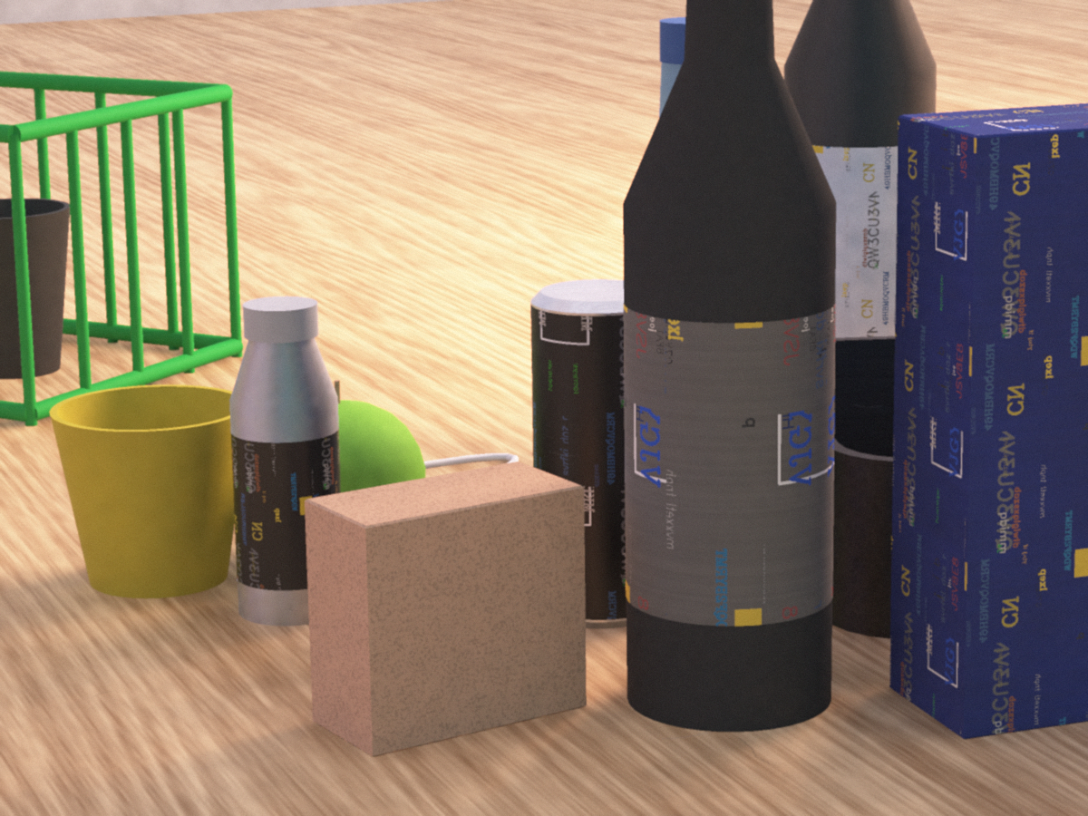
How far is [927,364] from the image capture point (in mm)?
985

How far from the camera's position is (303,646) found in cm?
109.8

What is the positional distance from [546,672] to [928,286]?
197 mm

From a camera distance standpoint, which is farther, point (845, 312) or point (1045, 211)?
point (845, 312)

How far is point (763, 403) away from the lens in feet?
3.18

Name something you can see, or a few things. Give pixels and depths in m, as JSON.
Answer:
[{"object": "bottle", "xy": [279, 455], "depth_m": 1.107}]

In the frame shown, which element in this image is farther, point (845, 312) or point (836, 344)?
point (845, 312)

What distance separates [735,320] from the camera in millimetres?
961

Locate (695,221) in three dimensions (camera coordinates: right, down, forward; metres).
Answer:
(0.052, -0.064, 0.956)

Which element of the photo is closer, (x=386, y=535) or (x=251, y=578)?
(x=386, y=535)

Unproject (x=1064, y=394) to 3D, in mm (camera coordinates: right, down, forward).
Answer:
(182, -5, 968)

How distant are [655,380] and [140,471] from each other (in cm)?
26.4

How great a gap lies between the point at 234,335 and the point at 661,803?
0.73 metres

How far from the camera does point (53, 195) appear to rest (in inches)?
86.74

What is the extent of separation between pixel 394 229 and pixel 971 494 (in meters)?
1.10

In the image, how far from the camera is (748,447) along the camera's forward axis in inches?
38.27

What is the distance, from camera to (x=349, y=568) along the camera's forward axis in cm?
97.1

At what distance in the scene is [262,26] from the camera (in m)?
3.47
